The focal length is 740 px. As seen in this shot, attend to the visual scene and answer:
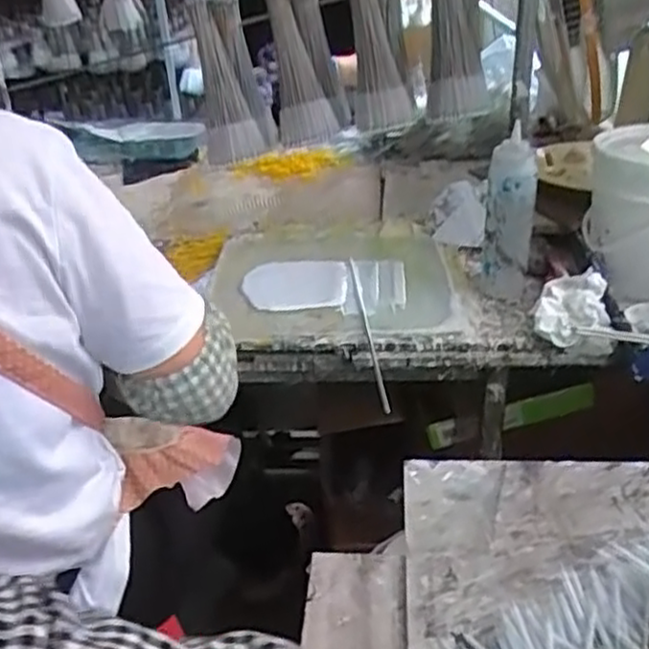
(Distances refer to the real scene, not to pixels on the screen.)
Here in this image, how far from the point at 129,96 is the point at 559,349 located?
2.11 metres

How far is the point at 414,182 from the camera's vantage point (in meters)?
1.34

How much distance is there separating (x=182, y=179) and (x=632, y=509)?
1039 mm

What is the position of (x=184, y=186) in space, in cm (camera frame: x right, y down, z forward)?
(-25.6, -25.2, 138.5)

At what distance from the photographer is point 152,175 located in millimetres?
1407

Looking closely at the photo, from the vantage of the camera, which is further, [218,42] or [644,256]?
[218,42]

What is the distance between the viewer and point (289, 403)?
62.60 inches

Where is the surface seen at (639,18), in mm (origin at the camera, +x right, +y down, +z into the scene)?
(459, -444, 1093)

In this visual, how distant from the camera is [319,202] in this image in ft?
4.29

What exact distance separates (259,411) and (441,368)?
2.487ft

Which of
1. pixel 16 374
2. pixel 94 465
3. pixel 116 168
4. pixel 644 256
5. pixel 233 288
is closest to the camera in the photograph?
pixel 16 374

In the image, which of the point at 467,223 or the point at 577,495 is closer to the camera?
the point at 577,495

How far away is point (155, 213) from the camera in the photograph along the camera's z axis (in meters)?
1.29

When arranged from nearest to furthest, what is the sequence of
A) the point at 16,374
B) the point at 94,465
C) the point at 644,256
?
the point at 16,374
the point at 94,465
the point at 644,256

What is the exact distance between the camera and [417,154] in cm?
136.3

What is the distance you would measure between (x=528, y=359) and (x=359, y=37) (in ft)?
1.68

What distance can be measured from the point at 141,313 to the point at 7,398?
117 mm

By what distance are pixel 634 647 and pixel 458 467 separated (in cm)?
24.0

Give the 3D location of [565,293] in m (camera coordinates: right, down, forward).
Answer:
(0.295, -0.037, 0.907)

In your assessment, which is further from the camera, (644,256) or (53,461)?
(644,256)

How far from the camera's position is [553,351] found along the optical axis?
86.0 centimetres

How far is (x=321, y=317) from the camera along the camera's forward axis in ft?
3.03

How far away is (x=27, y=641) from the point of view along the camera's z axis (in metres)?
0.33
